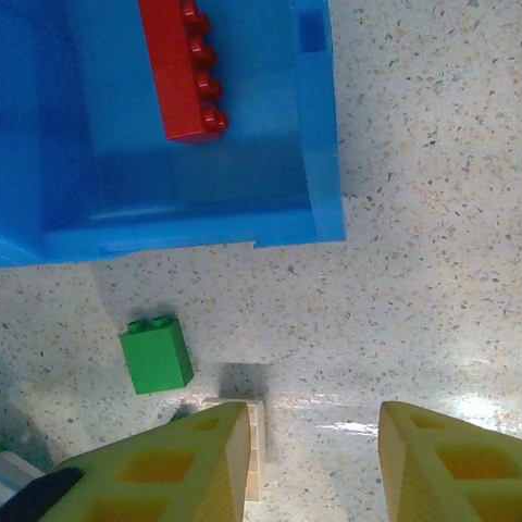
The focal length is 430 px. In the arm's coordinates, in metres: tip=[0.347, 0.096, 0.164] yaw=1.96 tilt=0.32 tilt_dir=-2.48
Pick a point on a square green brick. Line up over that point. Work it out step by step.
Square green brick: at (156, 353)
Going straight down, the gripper lands at: (335, 286)
Error right in the picture ~ -0.103 m
Error up in the picture ~ -0.039 m
Picture right, in the arm's axes = (cos(yaw), sin(yaw)) = (cos(1.96), sin(1.96)) = (-0.379, 0.925)
Picture up, in the arm's axes = (-sin(yaw), cos(yaw)) = (-0.925, -0.379)
Move = error right * picture right + error up * picture up = -0.103 * (-0.379, 0.925) + (-0.039) * (-0.925, -0.379) = (0.075, -0.080) m
New position = tip + move = (0.347, 0.096) + (0.075, -0.080) = (0.422, 0.016) m
Distance to move = sqrt(0.075**2 + (-0.080)**2) = 0.110 m
Lined up to begin with (within 0.02 m)? 0.110 >= 0.02, so no
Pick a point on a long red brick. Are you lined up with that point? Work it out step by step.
Long red brick: at (184, 71)
Going straight down, the gripper lands at: (335, 286)
Error right in the picture ~ -0.068 m
Error up in the picture ~ 0.108 m
Picture right, in the arm's axes = (cos(yaw), sin(yaw)) = (cos(1.96), sin(1.96)) = (-0.379, 0.925)
Picture up, in the arm's axes = (-sin(yaw), cos(yaw)) = (-0.925, -0.379)
Move = error right * picture right + error up * picture up = -0.068 * (-0.379, 0.925) + 0.108 * (-0.925, -0.379) = (-0.074, -0.104) m
New position = tip + move = (0.347, 0.096) + (-0.074, -0.104) = (0.273, -0.008) m
Distance to move = sqrt((-0.074)**2 + (-0.104)**2) = 0.128 m
Lined up (within 0.02 m)? 0.128 >= 0.02, so no
